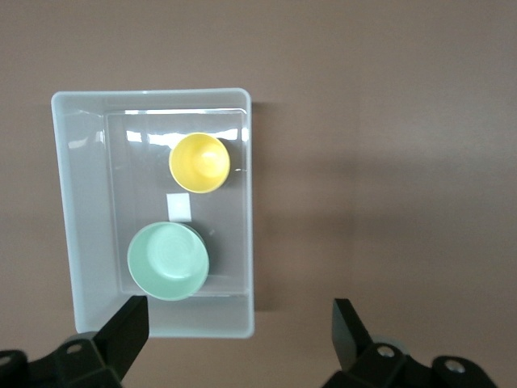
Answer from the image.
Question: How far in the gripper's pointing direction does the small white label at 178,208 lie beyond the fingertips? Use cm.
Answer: 33.5 cm or so.

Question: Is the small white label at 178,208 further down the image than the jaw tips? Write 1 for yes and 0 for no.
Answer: 0.

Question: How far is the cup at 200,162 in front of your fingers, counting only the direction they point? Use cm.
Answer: 31.7 cm forward.

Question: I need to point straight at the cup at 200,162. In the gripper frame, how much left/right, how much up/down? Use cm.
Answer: Aligning the claw with the cup at 200,162 in the end effector's frame takes 8.1 cm left and 8.7 cm up.

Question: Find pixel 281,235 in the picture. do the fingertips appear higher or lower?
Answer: The fingertips are lower in the picture.

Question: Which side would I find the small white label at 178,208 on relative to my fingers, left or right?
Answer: Confirmed: left.

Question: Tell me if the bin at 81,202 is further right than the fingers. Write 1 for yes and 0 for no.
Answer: 0

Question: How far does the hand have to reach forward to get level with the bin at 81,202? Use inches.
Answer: Something like 10.8 in.

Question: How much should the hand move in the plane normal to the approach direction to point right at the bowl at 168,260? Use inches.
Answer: The gripper should go 5.6 in left and 2.8 in down.

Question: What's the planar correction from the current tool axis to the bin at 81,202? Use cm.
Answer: To line the gripper up with the bin at 81,202 in its own frame, it should move 24.1 cm left and 3.1 cm up.

